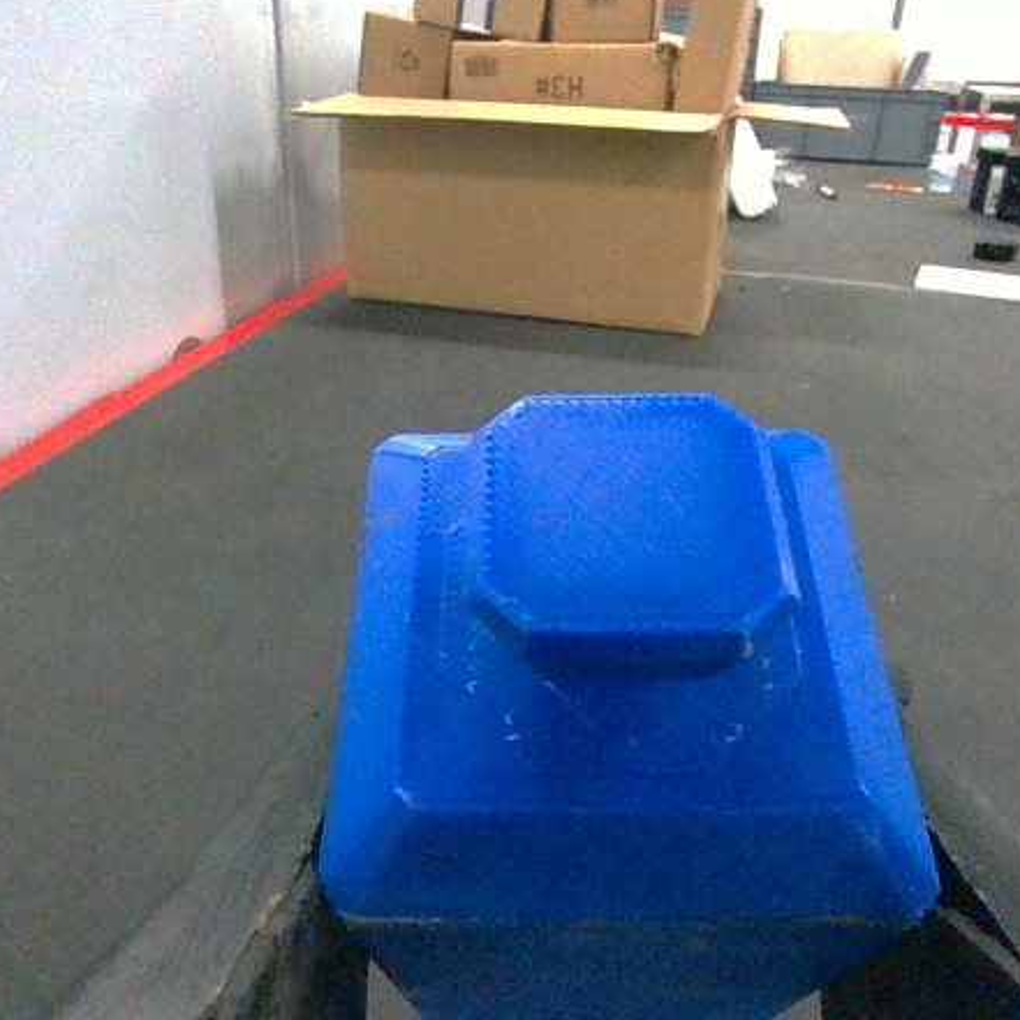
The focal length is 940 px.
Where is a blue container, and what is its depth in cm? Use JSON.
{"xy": [625, 789], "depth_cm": 6.4}
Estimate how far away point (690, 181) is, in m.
1.039
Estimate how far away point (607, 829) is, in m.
0.064
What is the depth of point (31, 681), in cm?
51.3
